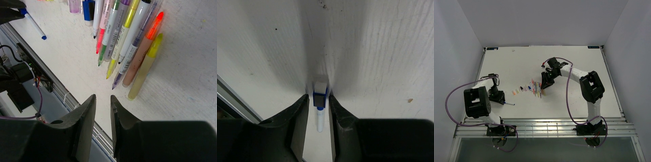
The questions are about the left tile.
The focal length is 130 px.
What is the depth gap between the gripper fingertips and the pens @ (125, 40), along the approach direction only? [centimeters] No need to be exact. 6 cm.
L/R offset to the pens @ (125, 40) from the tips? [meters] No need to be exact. Right 0.03 m.
